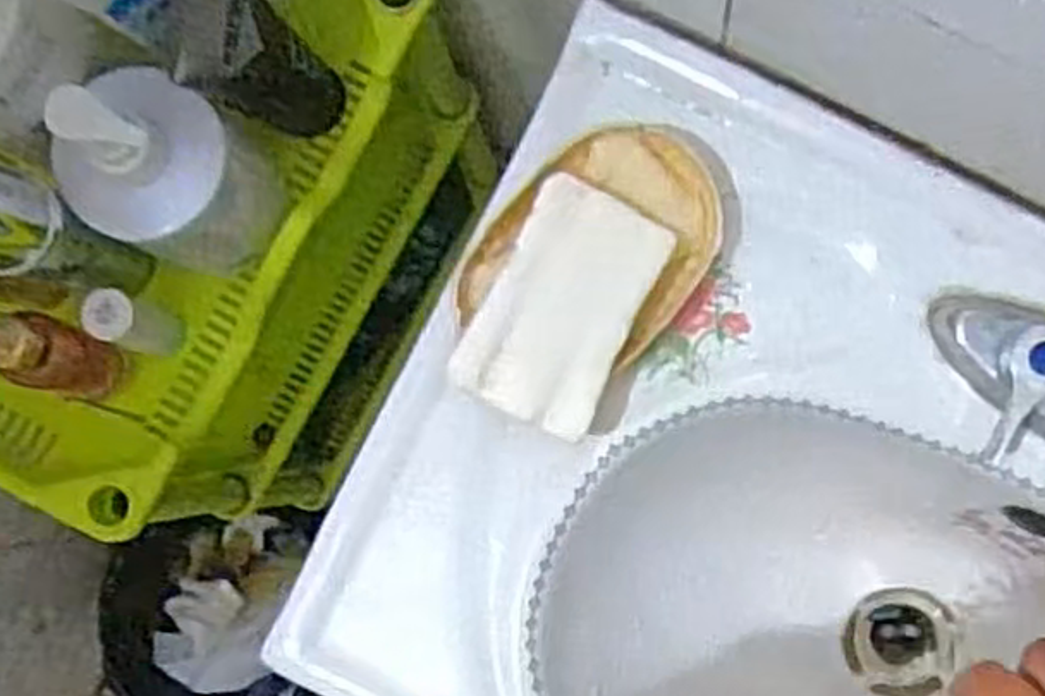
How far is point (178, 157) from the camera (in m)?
0.519
